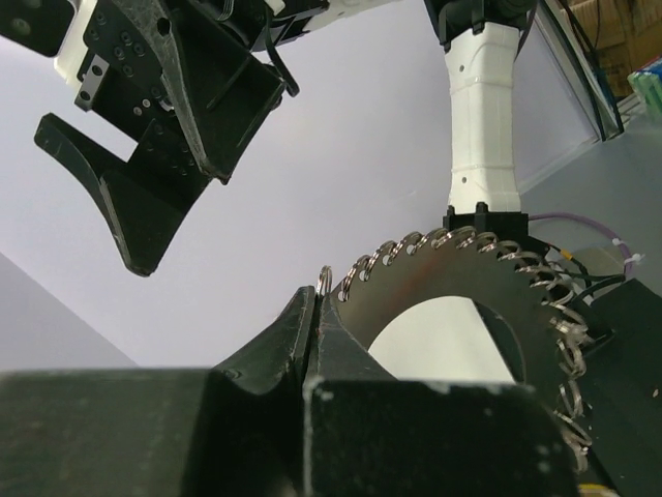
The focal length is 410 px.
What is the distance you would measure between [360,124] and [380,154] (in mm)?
63

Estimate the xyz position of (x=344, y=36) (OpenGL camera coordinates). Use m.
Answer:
(0.026, 0.343, -0.643)

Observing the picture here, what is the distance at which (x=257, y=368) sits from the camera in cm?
7.9

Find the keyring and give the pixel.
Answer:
(455, 271)

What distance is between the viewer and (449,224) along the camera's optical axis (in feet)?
1.494

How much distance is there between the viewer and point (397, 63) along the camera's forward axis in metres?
0.658

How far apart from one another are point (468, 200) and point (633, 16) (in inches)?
21.20

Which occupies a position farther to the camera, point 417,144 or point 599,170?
point 417,144

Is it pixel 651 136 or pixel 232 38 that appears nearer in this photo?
pixel 232 38

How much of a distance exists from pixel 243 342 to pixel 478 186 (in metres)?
0.647

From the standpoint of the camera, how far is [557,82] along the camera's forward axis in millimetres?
641

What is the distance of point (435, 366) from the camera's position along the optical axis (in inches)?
20.85

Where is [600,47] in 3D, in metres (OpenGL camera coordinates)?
(0.460, 0.349, -0.681)

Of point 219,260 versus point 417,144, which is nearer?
point 417,144

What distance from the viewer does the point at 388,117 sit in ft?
2.281

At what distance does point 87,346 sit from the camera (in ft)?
2.814

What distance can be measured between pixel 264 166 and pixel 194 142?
57.1cm

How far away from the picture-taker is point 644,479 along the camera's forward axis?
0.968ft
